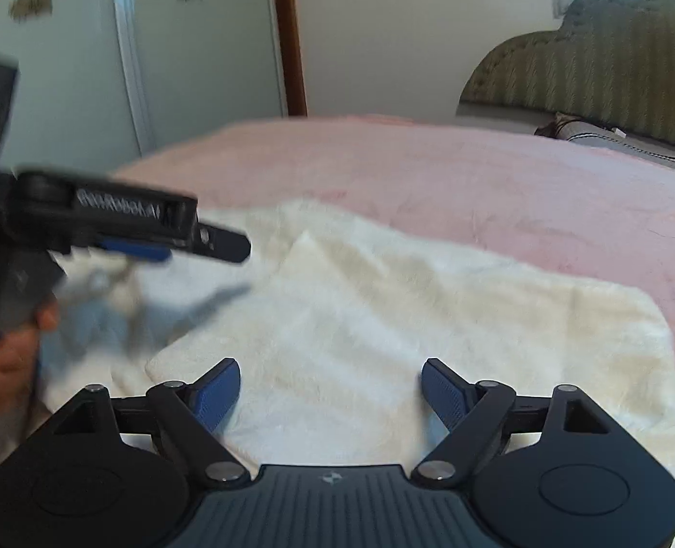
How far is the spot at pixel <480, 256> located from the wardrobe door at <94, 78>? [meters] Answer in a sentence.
Measured in 3D, the distance from the spot at pixel <480, 256> to the wardrobe door at <94, 78> is 1.057 m.

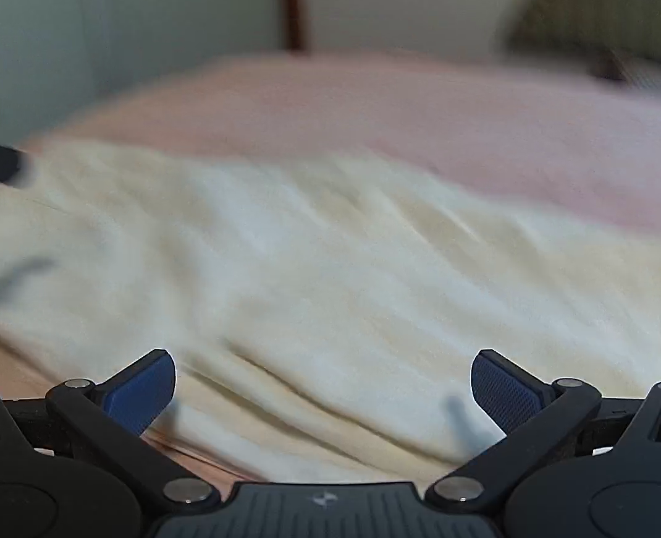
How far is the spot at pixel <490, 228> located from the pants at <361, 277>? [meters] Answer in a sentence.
Measured in 3D, the distance from the spot at pixel <490, 228> to the pants at <361, 277> is 0.075 m.

